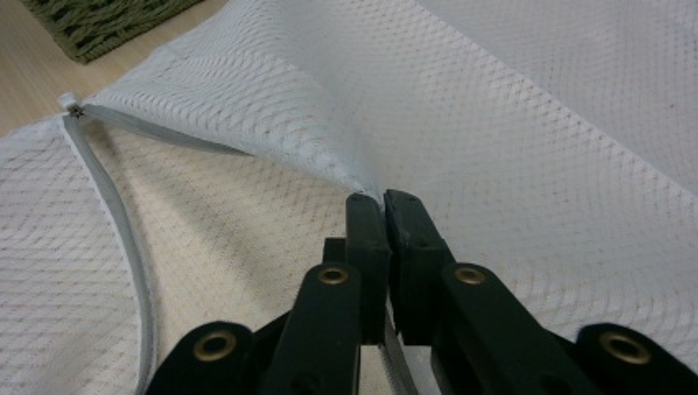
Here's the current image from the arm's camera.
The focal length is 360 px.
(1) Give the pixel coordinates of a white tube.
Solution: I don't see the white tube anywhere in the frame.
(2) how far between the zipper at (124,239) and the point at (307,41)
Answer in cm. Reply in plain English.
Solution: About 14.0 cm.
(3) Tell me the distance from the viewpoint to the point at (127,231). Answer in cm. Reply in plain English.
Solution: Estimated at 17.6 cm.
